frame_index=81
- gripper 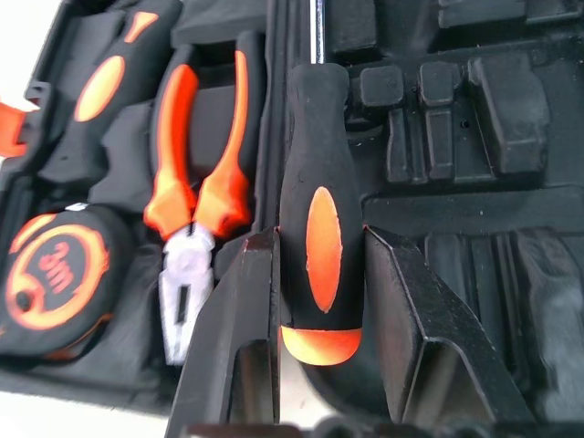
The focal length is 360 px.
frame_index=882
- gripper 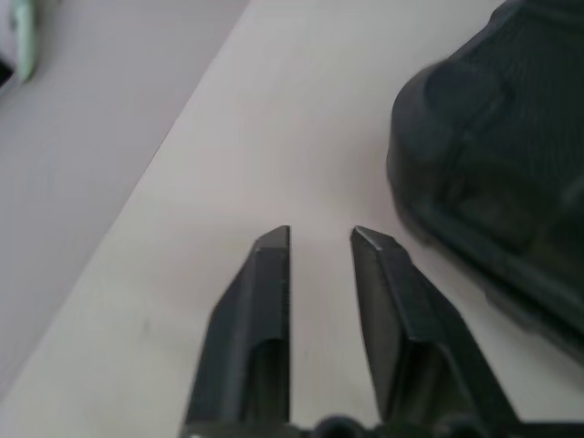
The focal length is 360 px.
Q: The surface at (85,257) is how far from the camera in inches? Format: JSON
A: {"estimate_in": 7.8}
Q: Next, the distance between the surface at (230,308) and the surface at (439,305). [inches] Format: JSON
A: {"estimate_in": 1.5}
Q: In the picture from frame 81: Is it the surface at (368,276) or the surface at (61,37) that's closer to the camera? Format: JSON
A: {"estimate": "surface at (368,276)"}
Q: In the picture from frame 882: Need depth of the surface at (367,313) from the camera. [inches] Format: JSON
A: {"estimate_in": 3.1}
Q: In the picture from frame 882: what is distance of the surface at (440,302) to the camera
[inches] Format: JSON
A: {"estimate_in": 2.6}
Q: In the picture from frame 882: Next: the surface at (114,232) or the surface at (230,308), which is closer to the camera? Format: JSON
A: {"estimate": "surface at (230,308)"}
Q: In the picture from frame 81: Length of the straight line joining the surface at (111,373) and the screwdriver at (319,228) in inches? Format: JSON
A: {"estimate_in": 3.8}
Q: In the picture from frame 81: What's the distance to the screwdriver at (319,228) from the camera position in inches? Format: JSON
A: {"estimate_in": 3.4}
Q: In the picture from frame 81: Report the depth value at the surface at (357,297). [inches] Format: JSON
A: {"estimate_in": 3.4}
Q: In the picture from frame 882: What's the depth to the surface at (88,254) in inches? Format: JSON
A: {"estimate_in": 7.8}
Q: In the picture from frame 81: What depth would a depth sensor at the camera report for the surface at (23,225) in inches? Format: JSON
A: {"estimate_in": 6.4}
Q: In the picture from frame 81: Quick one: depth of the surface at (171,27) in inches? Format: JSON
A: {"estimate_in": 7.3}
